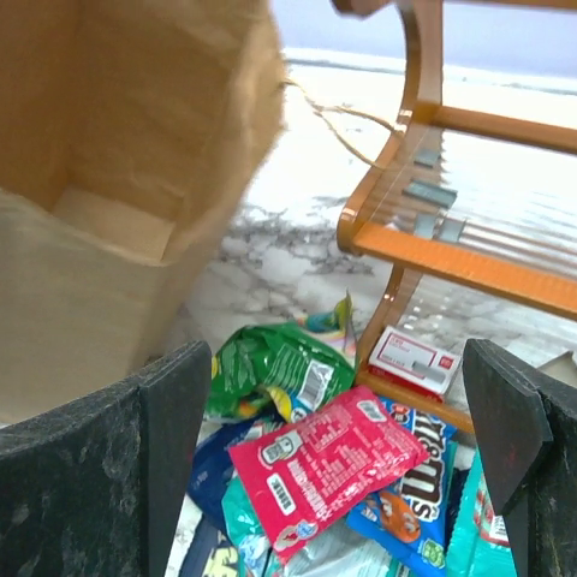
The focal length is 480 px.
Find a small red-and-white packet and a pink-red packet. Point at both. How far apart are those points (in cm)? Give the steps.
Small red-and-white packet: at (415, 361), depth ≈ 38.8 cm
Pink-red packet: at (332, 464), depth ≈ 28.9 cm
Difference in the image plane ≈ 7.9 cm
Depth difference = 38.8 - 28.9 = 9.9 cm
Distance = √(difference in the image plane² + depth difference²) = √(7.9² + 9.9²) = 12.7 cm
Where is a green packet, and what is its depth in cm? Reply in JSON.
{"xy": [266, 368], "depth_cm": 32.9}
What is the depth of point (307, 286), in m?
0.477
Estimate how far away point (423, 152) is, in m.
0.326
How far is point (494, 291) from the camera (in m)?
0.261
